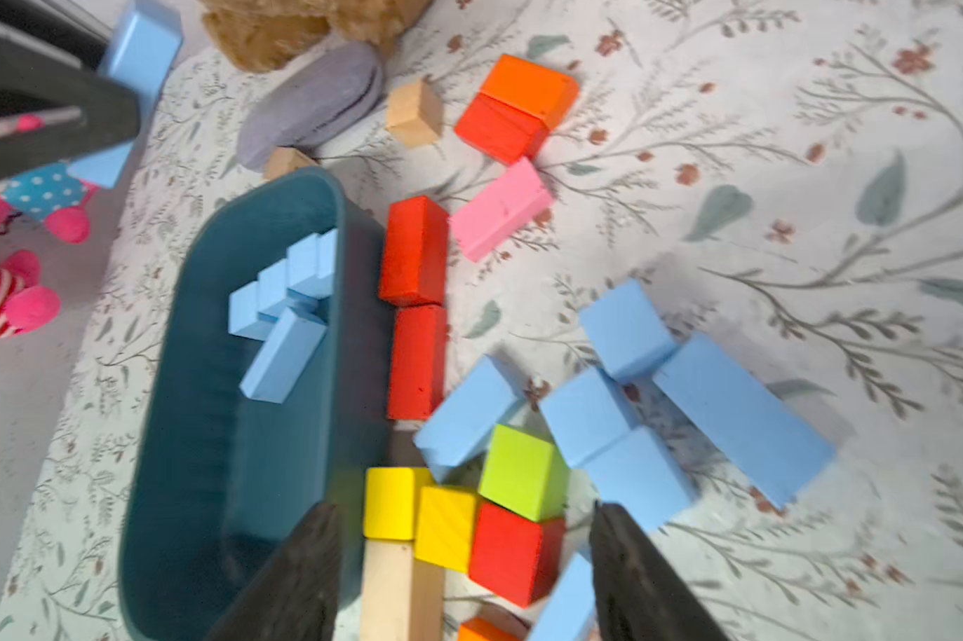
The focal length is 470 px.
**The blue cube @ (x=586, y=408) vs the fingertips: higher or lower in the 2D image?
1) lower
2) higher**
2) higher

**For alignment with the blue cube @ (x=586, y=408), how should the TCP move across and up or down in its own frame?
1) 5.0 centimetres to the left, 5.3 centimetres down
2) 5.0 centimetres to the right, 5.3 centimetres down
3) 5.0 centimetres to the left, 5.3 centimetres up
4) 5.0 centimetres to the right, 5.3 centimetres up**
2) 5.0 centimetres to the right, 5.3 centimetres down

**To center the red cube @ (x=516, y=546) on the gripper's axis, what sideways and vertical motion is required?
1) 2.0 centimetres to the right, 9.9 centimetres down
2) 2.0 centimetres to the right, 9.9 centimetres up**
1) 2.0 centimetres to the right, 9.9 centimetres down

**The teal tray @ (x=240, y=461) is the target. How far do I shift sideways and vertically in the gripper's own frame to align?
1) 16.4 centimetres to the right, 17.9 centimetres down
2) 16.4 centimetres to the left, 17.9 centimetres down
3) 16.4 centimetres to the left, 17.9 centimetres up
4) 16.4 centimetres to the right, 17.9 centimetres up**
2) 16.4 centimetres to the left, 17.9 centimetres down

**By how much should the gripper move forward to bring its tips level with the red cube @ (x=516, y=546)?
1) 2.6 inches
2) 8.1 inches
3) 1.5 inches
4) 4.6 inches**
1) 2.6 inches

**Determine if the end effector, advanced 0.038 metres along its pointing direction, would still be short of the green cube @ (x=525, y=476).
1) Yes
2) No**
1) Yes

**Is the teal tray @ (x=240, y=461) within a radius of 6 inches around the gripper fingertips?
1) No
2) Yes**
1) No

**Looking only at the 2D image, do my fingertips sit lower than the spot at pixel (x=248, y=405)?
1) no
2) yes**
2) yes

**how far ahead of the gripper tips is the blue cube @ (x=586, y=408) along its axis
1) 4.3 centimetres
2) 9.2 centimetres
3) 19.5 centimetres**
2) 9.2 centimetres

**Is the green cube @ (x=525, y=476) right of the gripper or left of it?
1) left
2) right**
2) right

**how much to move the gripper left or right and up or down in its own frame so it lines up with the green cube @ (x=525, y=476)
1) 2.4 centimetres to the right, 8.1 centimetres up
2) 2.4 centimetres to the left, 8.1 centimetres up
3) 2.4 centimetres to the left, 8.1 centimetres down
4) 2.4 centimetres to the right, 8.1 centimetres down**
4) 2.4 centimetres to the right, 8.1 centimetres down

